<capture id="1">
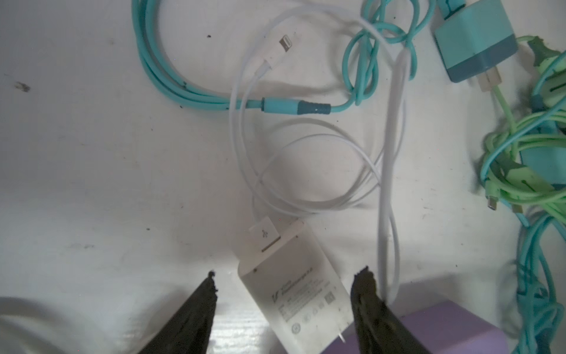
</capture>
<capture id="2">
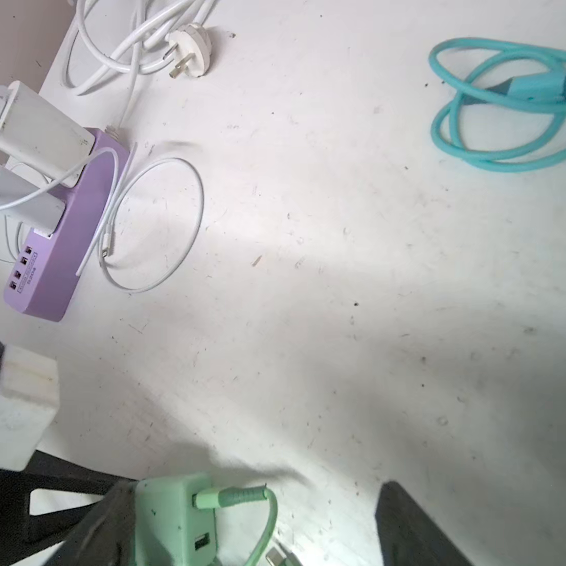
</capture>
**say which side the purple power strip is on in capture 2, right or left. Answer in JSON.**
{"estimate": "left"}

